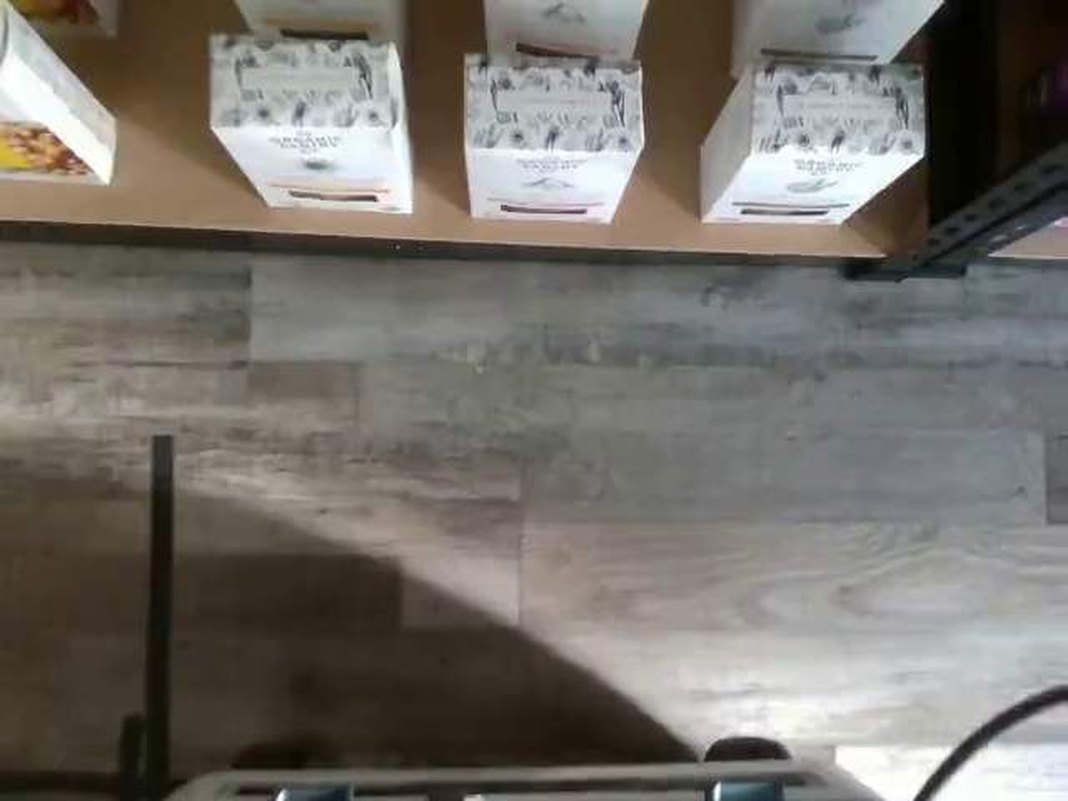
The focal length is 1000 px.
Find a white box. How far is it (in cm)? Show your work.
Pixel: (309, 115)
Opposite edges: (213, 118), (408, 128)
Size in the image = sqrt((408 - 213)**2 + (128 - 118)**2) = 195 px
Physical size ~ 12.9 cm
Depth = focal length * physical size / size in the image = 1000 * 12.9 / 195 = 66.2 cm
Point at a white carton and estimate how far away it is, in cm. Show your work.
Pixel: (554, 137)
Opposite edges: (466, 136), (643, 143)
Size in the image = sqrt((643 - 466)**2 + (143 - 136)**2) = 177 px
Physical size ~ 11.9 cm
Depth = focal length * physical size / size in the image = 1000 * 11.9 / 177 = 67.2 cm
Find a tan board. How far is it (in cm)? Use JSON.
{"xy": [176, 179], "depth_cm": 84.4}
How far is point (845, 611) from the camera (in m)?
0.915
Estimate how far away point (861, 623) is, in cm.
91.5
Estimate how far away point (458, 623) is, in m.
0.892
